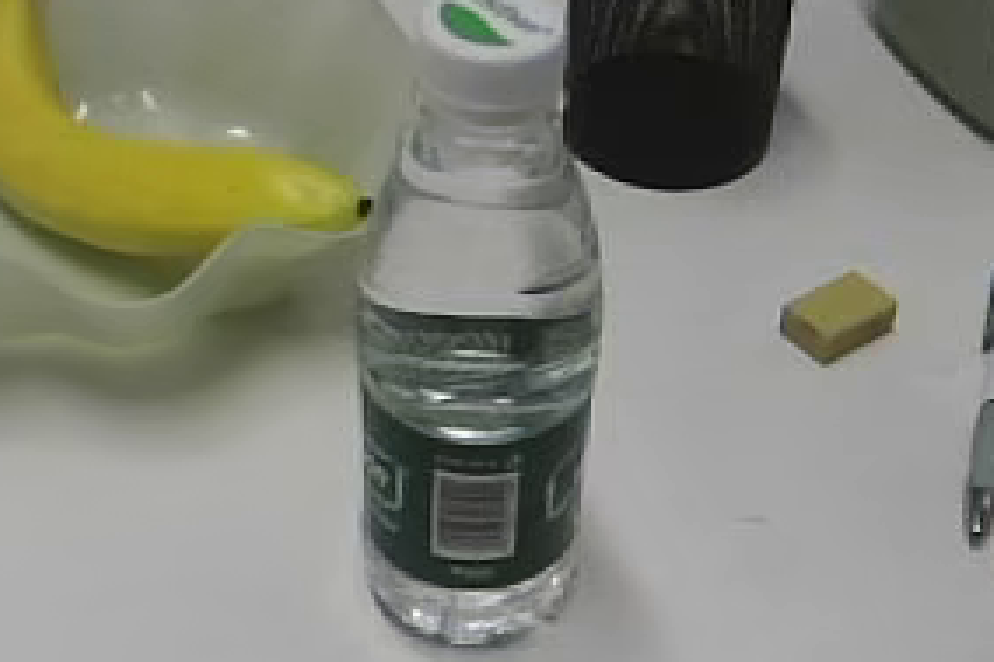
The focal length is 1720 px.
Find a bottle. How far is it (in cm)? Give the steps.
Pixel: (484, 380)
Endpoints: (359, 308), (600, 327)
Apparent size = √((600 − 359)² + (327 − 308)²) = 242 px
Physical size ≈ 5.5 cm
Distance from the camera = focal length × physical size / apparent size = 1720 × 5.5 / 242 = 39.1 cm
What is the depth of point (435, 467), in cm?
40.1
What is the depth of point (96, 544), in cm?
47.3
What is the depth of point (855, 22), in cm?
68.3
